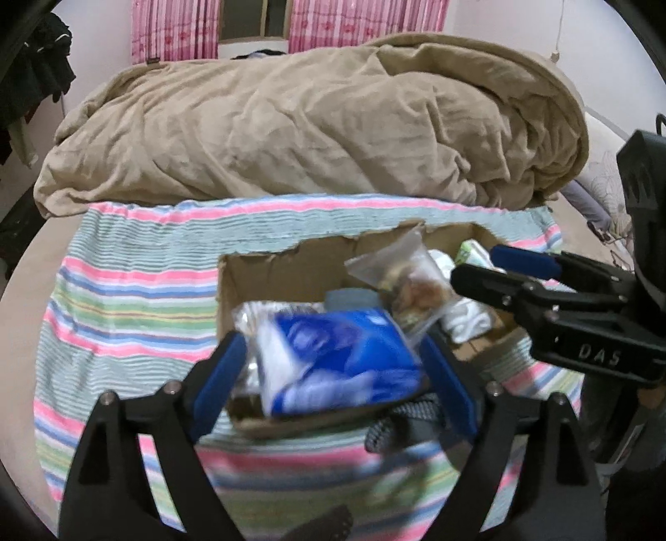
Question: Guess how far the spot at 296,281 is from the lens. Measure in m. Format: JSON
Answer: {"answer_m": 0.208}

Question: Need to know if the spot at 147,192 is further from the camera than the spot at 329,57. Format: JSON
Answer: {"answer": false}

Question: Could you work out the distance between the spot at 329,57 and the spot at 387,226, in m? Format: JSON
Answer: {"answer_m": 0.411}

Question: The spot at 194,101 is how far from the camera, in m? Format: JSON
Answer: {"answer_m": 0.312}

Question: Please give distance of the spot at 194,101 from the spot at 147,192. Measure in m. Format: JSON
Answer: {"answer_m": 0.172}

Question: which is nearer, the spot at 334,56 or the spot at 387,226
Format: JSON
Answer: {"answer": "spot at 387,226"}

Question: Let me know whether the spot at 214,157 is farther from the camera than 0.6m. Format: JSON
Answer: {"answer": false}

